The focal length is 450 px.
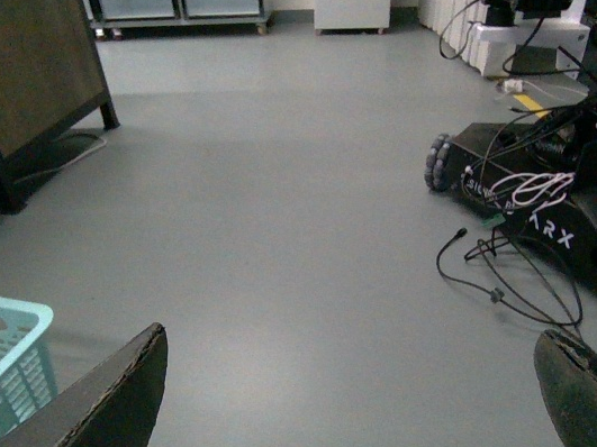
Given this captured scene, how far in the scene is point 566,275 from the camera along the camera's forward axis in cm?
86.8

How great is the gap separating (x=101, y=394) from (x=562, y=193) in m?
0.957

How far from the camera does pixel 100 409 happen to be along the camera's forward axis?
7.3 cm

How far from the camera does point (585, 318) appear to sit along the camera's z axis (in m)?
0.769

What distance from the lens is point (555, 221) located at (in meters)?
0.858

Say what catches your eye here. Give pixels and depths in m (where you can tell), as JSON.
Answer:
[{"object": "black wheeled machine", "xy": [582, 226], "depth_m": 0.807}, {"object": "dark wooden cabinet", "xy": [20, 80]}]

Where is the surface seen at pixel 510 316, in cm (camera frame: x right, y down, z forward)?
(38.4, 16.8, 78.7)

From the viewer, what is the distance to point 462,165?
107.8 centimetres

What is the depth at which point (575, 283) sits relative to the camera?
2.712 feet

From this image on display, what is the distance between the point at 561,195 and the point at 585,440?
35.56 inches

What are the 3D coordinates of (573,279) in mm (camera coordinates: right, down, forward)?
(532, 107, 838)

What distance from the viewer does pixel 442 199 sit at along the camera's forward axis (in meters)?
1.185

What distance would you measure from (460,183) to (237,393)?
0.749 metres

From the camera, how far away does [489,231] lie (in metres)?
1.038

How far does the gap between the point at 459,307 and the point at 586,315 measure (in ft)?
0.732
